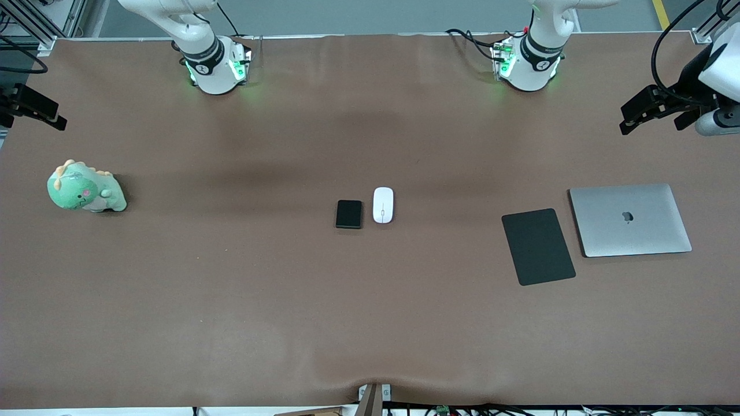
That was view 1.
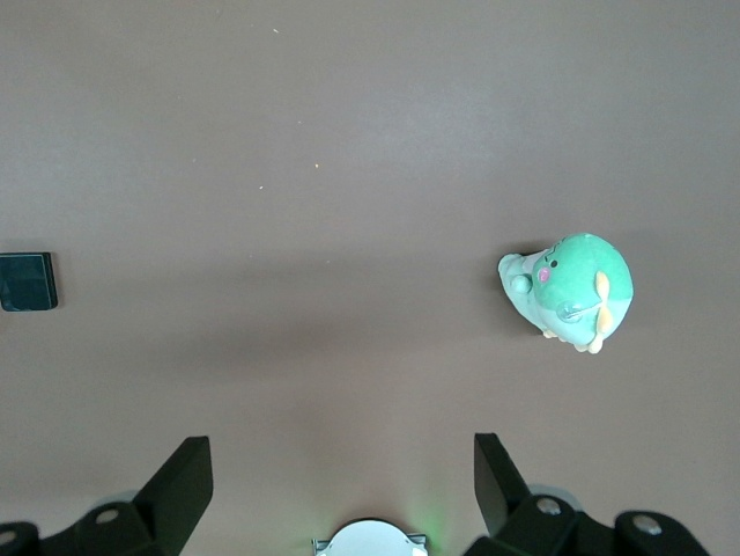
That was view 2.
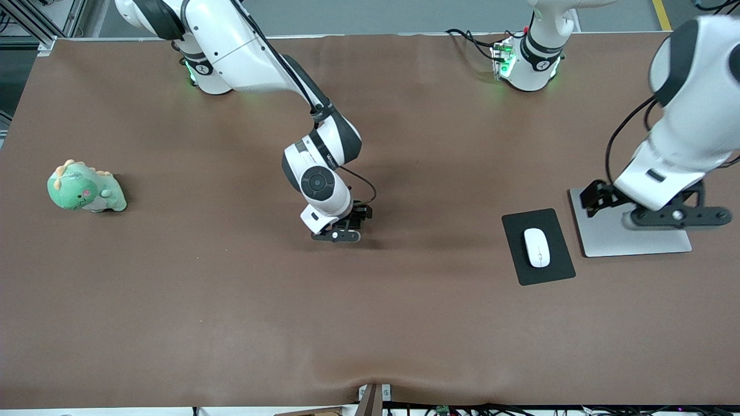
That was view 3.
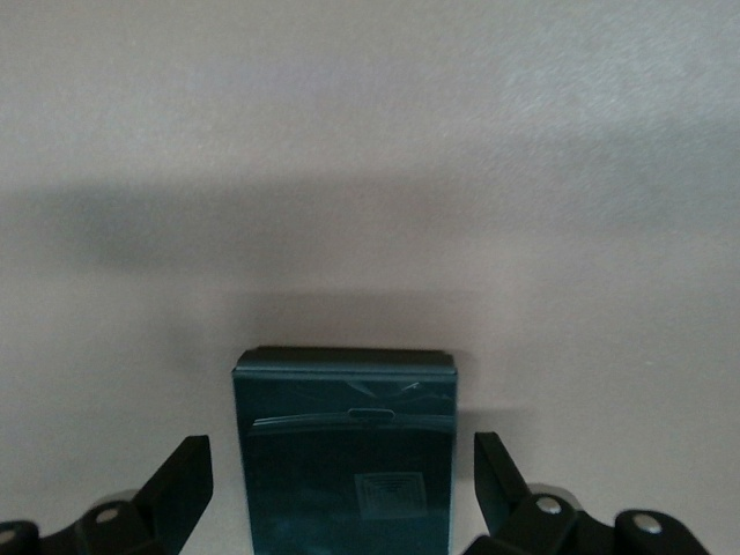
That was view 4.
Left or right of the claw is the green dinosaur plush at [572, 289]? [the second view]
Right.

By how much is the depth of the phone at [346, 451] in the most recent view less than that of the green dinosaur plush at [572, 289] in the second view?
33.6 cm.

